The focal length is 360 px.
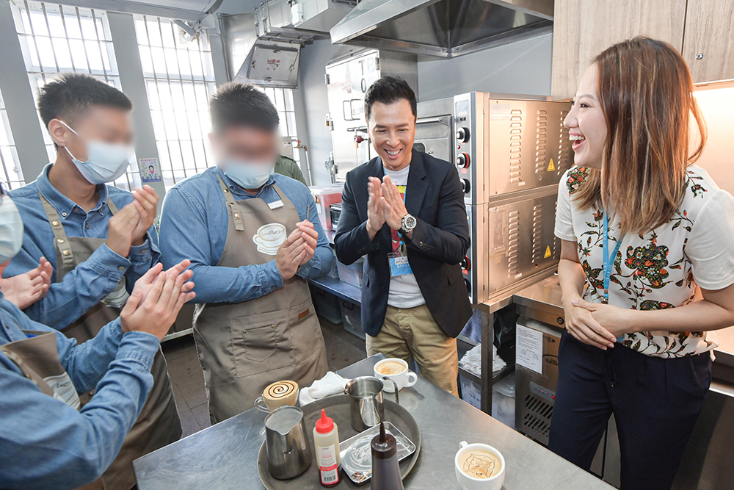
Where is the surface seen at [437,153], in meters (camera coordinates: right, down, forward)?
(0.41, -0.53, 2.11)

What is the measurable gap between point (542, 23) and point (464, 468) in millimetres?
2788

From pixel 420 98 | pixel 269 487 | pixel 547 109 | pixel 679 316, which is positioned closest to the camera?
pixel 269 487

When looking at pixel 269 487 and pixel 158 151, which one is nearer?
pixel 269 487

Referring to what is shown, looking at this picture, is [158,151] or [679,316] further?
[158,151]

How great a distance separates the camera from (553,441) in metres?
1.35

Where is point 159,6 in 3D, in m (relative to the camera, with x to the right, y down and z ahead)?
(-2.13, -2.45, 3.73)

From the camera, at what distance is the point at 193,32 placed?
423 cm

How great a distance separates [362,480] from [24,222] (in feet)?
4.46

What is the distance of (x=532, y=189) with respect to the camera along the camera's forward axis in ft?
7.05

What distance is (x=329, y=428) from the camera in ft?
2.72

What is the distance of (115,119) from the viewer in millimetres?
1221

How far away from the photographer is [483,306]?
202cm

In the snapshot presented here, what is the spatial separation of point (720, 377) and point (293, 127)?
505 centimetres

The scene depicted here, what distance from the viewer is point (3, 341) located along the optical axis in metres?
0.75

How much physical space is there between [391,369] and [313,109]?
4.52 metres

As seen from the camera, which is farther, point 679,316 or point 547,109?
point 547,109

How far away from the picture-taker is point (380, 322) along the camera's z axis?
1689 millimetres

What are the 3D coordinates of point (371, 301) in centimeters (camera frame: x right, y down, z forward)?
(2, 27, 170)

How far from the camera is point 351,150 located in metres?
3.47

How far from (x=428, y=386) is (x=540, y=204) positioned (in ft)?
4.97

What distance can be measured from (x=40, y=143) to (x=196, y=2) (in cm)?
216

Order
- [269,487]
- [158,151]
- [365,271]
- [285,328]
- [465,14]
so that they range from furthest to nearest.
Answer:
1. [158,151]
2. [465,14]
3. [365,271]
4. [285,328]
5. [269,487]
